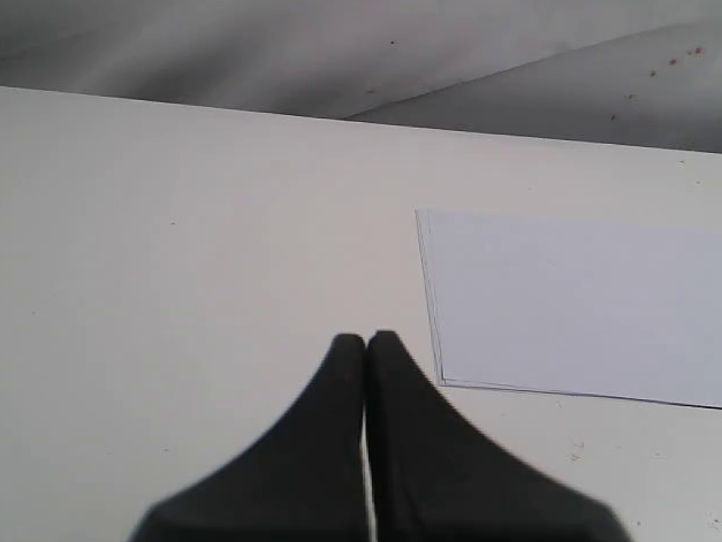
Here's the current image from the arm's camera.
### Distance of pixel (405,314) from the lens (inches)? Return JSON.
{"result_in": 15.7}

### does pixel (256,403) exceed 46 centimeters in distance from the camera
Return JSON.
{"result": false}

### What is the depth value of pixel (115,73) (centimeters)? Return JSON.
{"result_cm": 70.7}

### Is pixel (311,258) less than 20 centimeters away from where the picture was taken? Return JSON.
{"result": false}

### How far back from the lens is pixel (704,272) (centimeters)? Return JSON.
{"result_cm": 47.2}

